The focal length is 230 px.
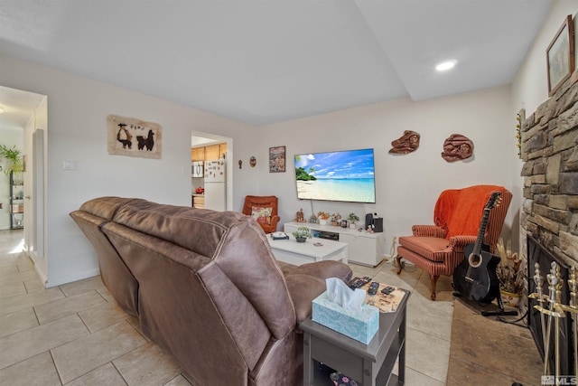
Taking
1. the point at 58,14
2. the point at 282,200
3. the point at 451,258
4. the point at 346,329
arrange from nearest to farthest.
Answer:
the point at 346,329 → the point at 58,14 → the point at 451,258 → the point at 282,200

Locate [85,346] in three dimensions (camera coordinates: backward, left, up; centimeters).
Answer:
(-163, 141, -107)

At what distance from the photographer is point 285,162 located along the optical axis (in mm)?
4648

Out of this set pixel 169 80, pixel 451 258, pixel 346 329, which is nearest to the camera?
pixel 346 329

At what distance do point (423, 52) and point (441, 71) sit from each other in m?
0.53

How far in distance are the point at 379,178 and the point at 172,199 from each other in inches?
124

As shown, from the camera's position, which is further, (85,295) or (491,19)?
(85,295)

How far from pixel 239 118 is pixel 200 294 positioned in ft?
13.5

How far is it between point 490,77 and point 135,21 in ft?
11.1

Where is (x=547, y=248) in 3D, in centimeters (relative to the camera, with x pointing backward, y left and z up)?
(-135, -149, -32)

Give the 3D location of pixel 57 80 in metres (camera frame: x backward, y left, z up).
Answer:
(-2.55, 2.52, 1.22)

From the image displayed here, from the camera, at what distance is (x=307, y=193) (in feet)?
14.0

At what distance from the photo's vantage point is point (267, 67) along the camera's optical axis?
249 cm

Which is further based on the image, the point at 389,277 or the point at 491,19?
the point at 389,277

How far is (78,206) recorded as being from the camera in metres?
2.70

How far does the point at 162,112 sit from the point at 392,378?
3905mm

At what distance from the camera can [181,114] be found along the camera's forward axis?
3650mm

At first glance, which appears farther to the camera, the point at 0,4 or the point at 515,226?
the point at 515,226

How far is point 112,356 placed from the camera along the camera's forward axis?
1537 millimetres

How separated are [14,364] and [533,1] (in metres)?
3.92

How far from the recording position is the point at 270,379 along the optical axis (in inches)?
36.4

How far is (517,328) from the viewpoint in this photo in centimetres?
173

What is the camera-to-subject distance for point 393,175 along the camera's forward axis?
3447mm
